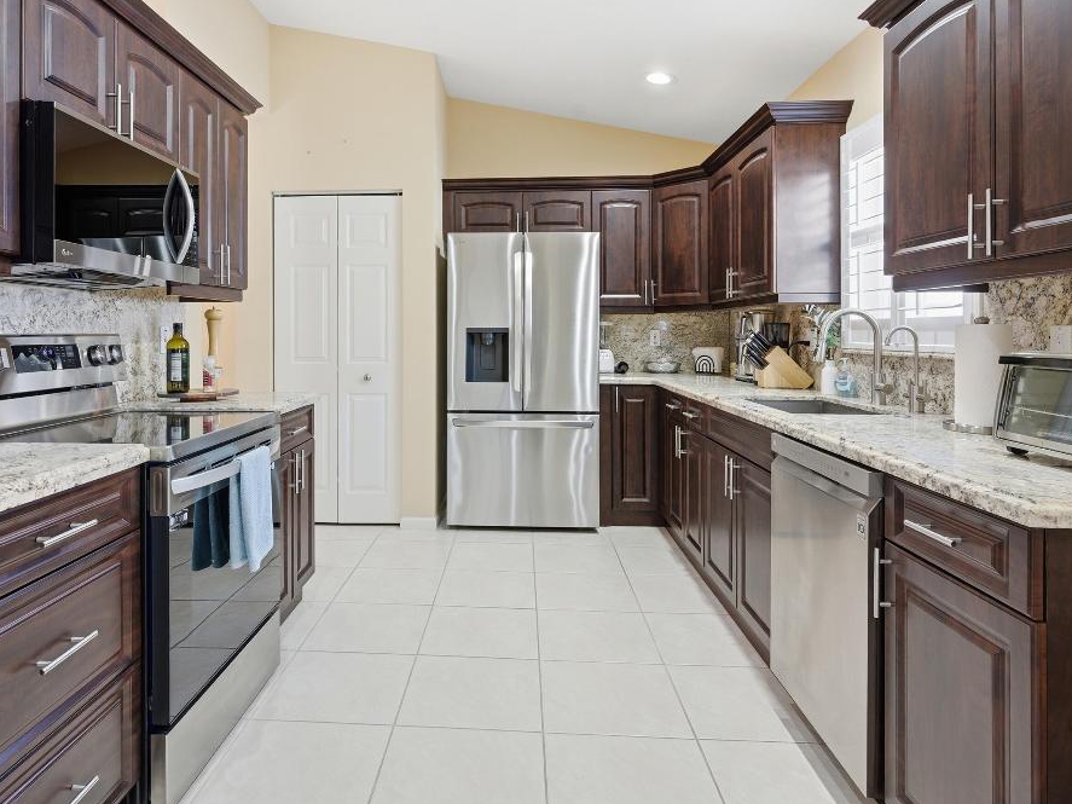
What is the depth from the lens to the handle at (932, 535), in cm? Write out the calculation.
Edge pixels: (903, 523), (959, 544)
True size parallel to the image plane: about 11.9 cm
Apparent size = sqrt((959 - 903)^2 + (544 - 523)^2) = 60 px
Focal length: about 660 px
Depth = focal length * true size / apparent size = 660 * 11.9 / 60 = 130.9 cm
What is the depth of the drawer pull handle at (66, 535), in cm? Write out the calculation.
Edge pixels: (37, 544), (98, 520)
True size parallel to the image plane: about 12.7 cm
Apparent size = sqrt((98 - 37)^2 + (544 - 520)^2) = 66 px
Depth = focal length * true size / apparent size = 660 * 12.7 / 66 = 127.0 cm
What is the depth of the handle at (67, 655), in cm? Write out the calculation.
Edge pixels: (37, 671), (96, 629)
True size parallel to the image plane: about 14.9 cm
Apparent size = sqrt((96 - 37)^2 + (671 - 629)^2) = 72 px
Depth = focal length * true size / apparent size = 660 * 14.9 / 72 = 136.6 cm
